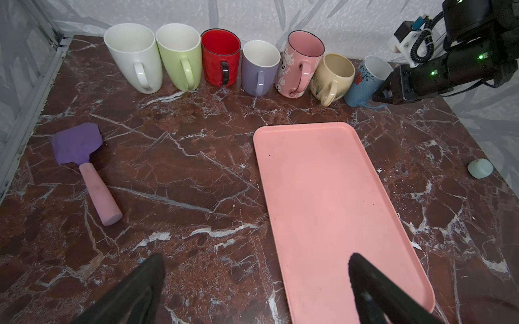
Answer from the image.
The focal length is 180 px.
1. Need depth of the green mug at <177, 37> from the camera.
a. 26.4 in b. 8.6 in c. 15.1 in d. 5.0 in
c. 15.1 in
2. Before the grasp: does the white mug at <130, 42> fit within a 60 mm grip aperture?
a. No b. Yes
a. No
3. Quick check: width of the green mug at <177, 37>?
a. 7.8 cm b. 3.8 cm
a. 7.8 cm
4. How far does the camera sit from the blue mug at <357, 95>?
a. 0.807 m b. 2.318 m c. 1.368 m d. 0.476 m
d. 0.476 m
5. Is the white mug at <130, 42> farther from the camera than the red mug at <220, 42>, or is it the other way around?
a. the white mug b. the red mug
b. the red mug
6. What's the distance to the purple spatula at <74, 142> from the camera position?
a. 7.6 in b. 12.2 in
b. 12.2 in
